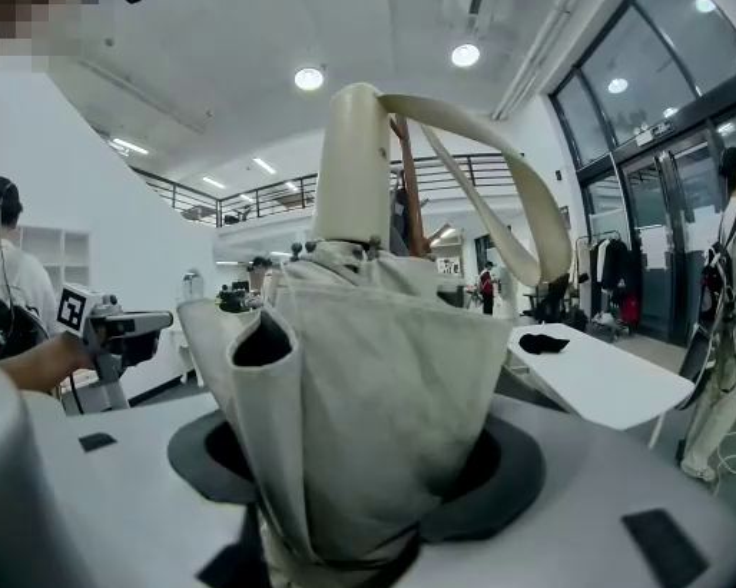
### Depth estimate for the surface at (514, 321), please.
402.1 cm

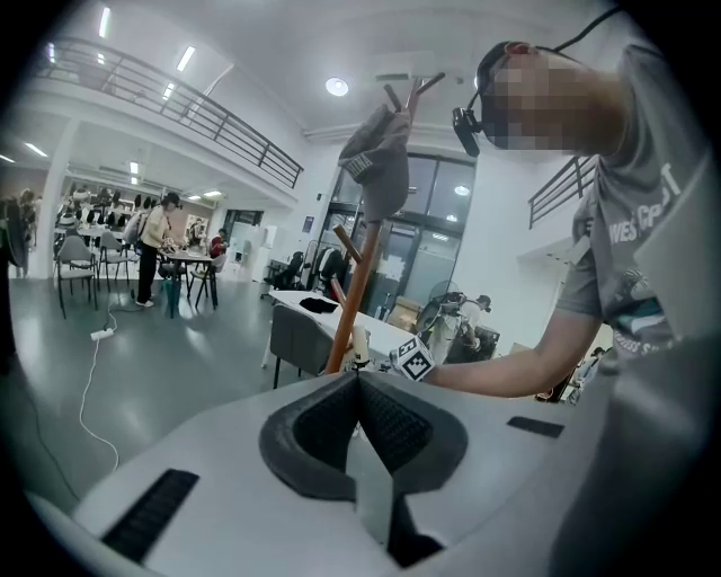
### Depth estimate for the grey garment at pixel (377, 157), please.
22.6 cm

